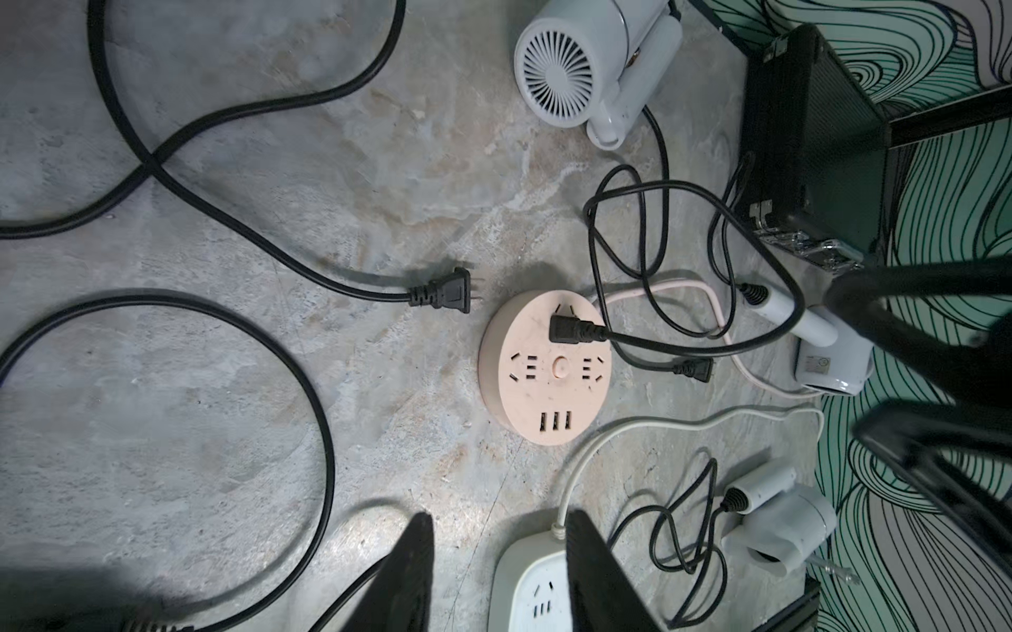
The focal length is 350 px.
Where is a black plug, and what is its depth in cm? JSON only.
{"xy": [697, 367], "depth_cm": 37.7}
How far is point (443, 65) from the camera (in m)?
0.236
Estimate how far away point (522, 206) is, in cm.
27.2
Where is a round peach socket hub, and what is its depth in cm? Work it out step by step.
Pixel: (543, 383)
Endpoints: (545, 291), (545, 444)
Size in pixels = 444 − 291 = 153 px
Real size ≈ 10.4 cm
Depth = focal length × real size / size in pixels = 350 × 10.4 / 153 = 23.8 cm
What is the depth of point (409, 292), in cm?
21.7
